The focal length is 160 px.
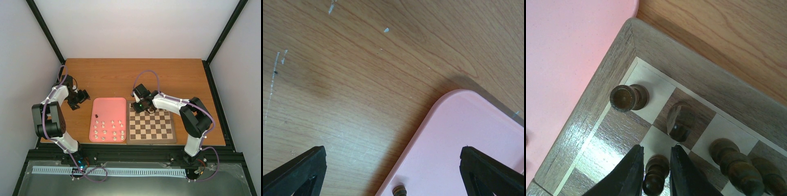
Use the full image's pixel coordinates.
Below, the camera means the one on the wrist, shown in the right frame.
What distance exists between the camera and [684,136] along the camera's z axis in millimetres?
69

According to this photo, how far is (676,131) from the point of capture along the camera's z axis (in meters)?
0.068

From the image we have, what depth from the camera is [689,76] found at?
4.05 inches

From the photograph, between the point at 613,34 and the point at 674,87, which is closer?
the point at 674,87

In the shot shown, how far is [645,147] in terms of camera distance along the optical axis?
108mm

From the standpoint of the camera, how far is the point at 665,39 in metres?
0.104

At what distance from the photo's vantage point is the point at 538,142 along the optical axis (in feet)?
0.474

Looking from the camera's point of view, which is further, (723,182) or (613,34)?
(613,34)

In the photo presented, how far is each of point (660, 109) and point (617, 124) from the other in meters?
0.032

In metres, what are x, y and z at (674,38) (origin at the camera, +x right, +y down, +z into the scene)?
(0.015, -0.047, 0.128)

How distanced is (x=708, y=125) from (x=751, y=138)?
0.089 ft

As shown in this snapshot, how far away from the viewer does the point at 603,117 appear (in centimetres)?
11.2

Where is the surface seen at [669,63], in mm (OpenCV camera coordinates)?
(9, -23, 104)

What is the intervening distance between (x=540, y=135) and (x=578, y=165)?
0.059 m

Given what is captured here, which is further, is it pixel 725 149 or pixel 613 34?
pixel 613 34

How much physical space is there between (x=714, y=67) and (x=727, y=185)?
0.252ft

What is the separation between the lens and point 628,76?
10.9 centimetres
